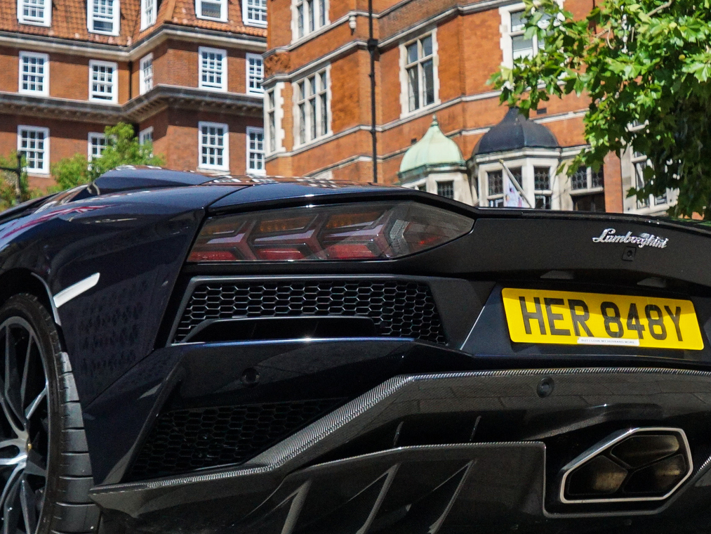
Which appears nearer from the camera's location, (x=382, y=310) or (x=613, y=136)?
(x=382, y=310)

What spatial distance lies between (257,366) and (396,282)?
413 mm

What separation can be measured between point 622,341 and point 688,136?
9417 mm

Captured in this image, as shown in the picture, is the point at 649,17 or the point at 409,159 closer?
the point at 649,17

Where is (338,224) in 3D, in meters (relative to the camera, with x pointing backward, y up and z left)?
(-3.35, 0.11, 0.04)

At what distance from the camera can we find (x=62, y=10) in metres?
57.7

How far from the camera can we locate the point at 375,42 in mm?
36787

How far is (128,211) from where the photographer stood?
11.7 ft

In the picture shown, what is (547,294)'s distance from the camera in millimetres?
3556

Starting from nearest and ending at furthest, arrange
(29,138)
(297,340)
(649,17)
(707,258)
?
(297,340) → (707,258) → (649,17) → (29,138)

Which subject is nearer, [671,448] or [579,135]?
[671,448]

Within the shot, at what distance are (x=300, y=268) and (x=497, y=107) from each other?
29.3 m

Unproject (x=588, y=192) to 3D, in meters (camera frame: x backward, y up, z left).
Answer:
(-31.60, 1.71, -5.39)

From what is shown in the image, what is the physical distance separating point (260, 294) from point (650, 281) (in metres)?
1.13

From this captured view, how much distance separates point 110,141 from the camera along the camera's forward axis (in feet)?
159

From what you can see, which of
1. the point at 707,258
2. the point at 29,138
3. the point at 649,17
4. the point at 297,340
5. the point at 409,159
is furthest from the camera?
the point at 29,138

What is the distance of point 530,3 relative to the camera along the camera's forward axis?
478 inches

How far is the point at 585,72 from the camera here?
12366mm

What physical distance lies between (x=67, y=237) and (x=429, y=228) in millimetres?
1047

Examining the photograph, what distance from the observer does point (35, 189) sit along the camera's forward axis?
5287 centimetres

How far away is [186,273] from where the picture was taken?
328cm

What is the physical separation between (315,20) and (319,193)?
1435 inches

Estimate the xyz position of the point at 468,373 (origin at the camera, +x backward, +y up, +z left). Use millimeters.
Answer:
(-3303, -260, -275)
